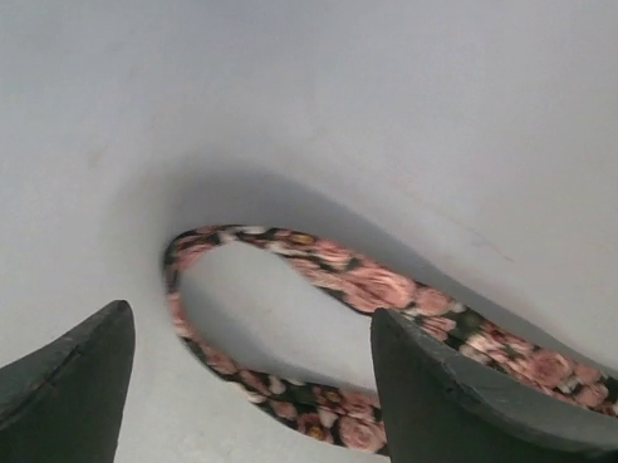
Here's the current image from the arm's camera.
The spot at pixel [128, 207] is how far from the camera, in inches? 9.4
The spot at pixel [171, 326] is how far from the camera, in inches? 10.1
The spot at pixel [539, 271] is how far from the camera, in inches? 13.2
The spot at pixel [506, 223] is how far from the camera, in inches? 12.6
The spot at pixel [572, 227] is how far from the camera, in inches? 13.3
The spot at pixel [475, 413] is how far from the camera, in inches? 3.2
